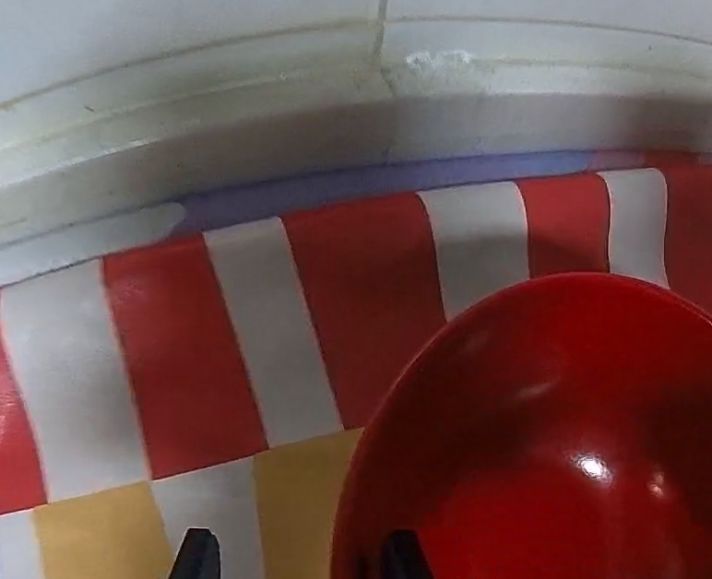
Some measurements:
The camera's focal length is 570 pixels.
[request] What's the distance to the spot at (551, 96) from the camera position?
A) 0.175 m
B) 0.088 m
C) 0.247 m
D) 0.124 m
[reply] A) 0.175 m
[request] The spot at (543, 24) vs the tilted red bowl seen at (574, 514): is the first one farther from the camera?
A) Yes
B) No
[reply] A) Yes
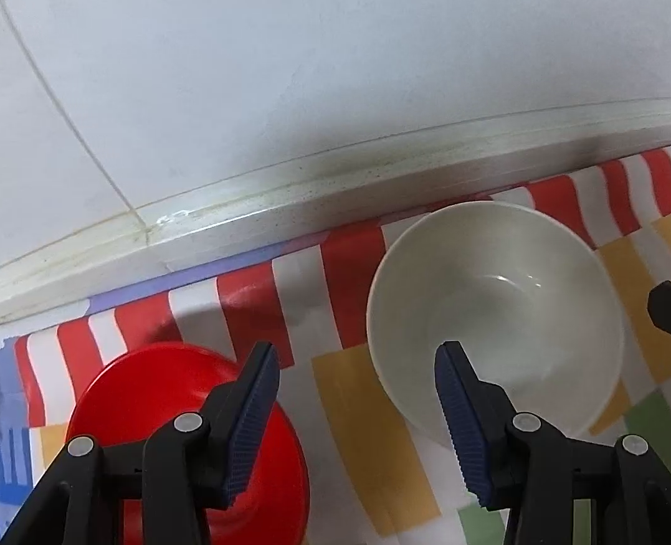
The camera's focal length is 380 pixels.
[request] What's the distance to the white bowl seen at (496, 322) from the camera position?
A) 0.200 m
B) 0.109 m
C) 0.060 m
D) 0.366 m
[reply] A) 0.200 m
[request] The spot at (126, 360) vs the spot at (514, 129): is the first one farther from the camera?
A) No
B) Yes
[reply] A) No
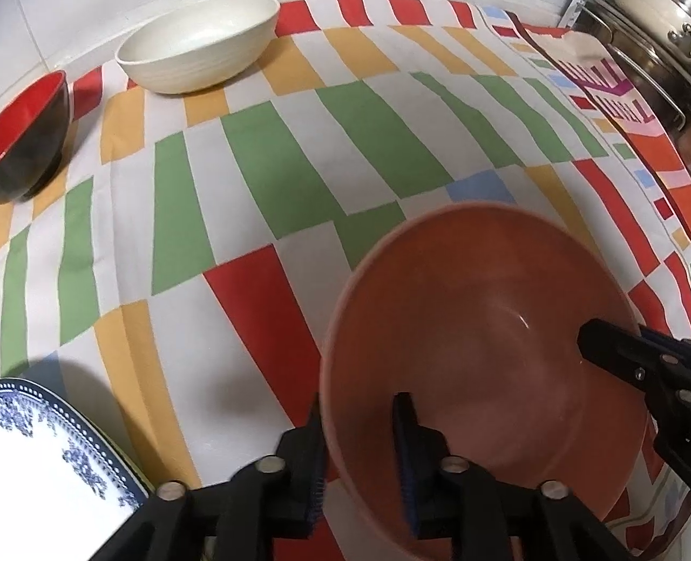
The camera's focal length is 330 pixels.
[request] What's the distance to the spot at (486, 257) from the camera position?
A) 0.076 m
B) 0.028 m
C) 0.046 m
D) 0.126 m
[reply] D) 0.126 m
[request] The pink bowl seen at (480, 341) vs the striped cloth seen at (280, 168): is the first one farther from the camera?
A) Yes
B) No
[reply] B) No
